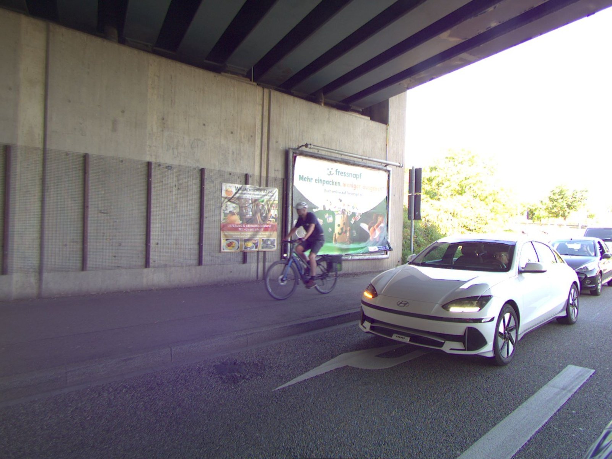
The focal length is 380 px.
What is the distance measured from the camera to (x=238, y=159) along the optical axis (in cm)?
868

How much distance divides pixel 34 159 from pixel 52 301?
7.50 feet

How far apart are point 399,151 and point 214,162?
21.0 ft

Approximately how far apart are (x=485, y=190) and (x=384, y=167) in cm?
4777

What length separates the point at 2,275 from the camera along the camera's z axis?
6.26 metres

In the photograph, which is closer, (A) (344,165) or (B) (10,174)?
(B) (10,174)

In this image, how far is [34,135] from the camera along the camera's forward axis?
6.52 meters

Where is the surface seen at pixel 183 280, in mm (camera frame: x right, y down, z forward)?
(-2521, 1018, 8009)

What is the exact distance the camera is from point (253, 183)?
352 inches

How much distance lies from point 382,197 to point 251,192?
4.47m

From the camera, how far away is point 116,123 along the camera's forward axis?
7.19 m

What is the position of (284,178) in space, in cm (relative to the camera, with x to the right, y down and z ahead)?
(-52, -124, 947)

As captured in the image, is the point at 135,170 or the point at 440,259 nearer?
the point at 440,259

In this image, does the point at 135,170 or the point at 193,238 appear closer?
the point at 135,170

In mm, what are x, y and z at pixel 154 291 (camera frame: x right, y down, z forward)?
(-2824, 1116, 7273)

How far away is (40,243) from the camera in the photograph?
6.59 m

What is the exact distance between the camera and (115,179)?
7.20m

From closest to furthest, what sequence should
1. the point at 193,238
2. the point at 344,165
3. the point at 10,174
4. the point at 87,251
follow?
the point at 10,174, the point at 87,251, the point at 193,238, the point at 344,165

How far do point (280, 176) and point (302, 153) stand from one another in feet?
2.79

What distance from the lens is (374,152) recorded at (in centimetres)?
1142

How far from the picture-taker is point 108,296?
22.4ft

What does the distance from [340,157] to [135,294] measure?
6.07 metres

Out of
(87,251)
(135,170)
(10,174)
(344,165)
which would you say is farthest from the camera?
(344,165)
